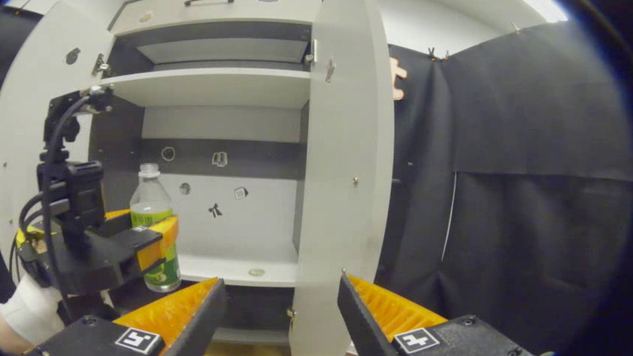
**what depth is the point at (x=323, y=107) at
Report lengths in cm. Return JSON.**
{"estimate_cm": 34.5}

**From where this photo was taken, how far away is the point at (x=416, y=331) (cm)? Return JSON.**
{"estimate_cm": 7.1}

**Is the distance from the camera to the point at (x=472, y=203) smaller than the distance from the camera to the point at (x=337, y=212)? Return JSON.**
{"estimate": false}

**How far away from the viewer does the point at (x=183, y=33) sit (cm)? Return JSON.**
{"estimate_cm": 41.0}

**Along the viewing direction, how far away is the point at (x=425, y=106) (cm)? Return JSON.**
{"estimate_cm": 100.6}

